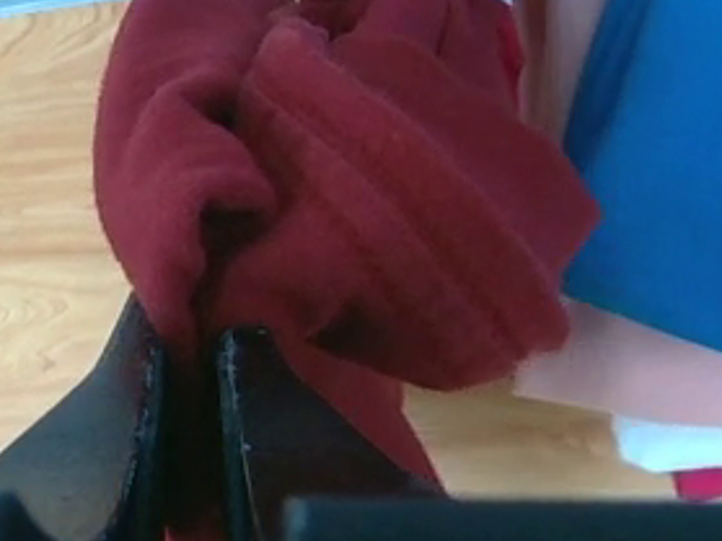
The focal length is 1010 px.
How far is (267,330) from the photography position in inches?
5.20

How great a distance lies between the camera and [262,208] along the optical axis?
14.1 centimetres

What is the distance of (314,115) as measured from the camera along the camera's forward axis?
146 mm

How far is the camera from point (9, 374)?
463mm

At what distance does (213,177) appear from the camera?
134 mm

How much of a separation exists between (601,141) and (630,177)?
0.013 meters

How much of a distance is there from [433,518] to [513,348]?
12.1 cm

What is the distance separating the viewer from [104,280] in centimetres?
45.2

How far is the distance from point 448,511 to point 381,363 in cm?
11.5

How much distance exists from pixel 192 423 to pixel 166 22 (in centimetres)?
8.9

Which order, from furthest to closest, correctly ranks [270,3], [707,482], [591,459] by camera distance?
[591,459] > [707,482] > [270,3]

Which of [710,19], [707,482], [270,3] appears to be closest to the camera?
[270,3]

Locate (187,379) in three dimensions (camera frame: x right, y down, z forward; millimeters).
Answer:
(-18, 11, 104)

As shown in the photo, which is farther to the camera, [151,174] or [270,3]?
[270,3]

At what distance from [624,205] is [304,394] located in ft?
0.717

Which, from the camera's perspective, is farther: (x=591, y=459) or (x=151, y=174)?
(x=591, y=459)

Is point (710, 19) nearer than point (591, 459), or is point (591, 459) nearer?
point (710, 19)

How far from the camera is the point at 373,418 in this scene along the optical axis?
156 mm

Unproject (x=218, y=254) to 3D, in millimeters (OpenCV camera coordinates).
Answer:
(-20, -2, 137)

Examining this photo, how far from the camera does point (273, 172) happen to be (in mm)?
145

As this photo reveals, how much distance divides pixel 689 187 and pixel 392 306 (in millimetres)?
177

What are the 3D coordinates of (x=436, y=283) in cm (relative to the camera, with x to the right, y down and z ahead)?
(1.0, 0.2, 14.6)

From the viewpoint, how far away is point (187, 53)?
0.158 m
